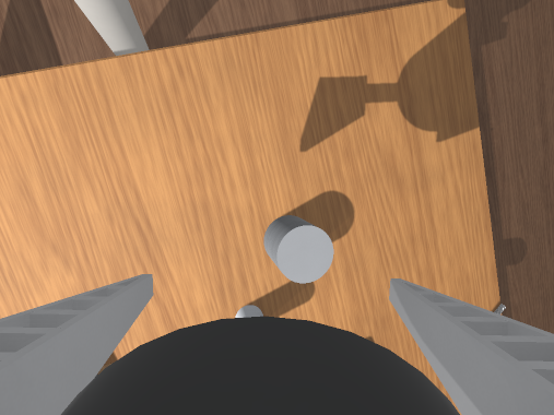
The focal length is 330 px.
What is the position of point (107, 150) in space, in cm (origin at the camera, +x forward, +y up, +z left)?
(25.0, 4.3, 12.8)

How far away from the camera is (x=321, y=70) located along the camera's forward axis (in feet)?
0.921

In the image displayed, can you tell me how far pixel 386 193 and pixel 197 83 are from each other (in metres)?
0.192

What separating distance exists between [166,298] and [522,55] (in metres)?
1.783

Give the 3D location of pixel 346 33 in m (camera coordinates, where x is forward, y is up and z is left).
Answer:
(0.282, 0.148, -0.059)

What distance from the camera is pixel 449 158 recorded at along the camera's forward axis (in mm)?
322

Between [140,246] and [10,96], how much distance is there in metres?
0.137

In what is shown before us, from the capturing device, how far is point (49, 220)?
247 mm

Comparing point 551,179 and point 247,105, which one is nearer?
point 247,105

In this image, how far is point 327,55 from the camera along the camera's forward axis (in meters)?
0.280

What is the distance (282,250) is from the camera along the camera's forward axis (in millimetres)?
241

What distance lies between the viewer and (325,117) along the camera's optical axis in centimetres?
28.7

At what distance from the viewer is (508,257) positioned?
5.093 ft

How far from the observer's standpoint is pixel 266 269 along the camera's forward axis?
0.292m

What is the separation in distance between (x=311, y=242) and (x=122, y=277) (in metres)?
0.154

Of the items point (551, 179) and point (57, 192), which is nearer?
point (57, 192)

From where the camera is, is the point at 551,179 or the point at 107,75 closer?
the point at 107,75
